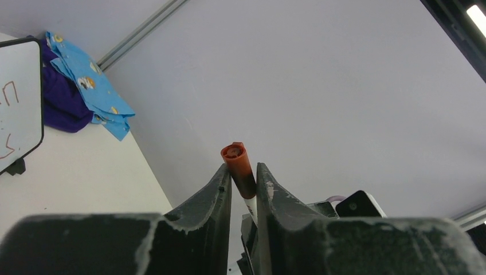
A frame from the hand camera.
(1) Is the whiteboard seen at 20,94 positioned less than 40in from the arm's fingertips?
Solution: yes
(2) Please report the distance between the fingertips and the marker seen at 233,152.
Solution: 2.6cm
